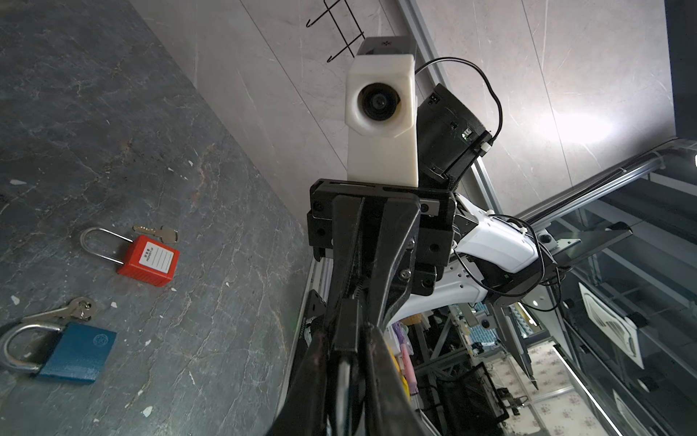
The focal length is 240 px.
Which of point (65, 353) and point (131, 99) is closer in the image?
point (65, 353)

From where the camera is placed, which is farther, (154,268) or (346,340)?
(154,268)

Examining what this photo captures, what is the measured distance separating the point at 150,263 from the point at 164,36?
54.4cm

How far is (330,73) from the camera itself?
1.904 feet

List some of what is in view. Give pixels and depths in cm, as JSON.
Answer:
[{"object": "red padlock", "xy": [147, 260], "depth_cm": 26.4}, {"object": "blue padlock", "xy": [75, 354], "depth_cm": 19.1}]

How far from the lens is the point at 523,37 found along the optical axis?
0.54 metres

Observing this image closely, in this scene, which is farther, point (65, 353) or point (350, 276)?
point (65, 353)

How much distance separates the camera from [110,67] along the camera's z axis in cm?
36.8

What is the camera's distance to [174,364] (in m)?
0.26

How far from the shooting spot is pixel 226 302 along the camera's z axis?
349 mm

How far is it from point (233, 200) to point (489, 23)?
64.7 centimetres

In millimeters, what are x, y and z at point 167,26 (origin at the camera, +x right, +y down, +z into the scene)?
(-406, -376, 544)

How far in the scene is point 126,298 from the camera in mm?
249

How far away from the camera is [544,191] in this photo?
2.221 feet

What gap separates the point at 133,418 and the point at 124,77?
43.1cm

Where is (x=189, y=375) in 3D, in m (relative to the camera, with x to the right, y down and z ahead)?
(-0.172, 0.172, 0.264)

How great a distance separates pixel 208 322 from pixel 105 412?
0.12 metres

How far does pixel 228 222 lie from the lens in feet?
1.42
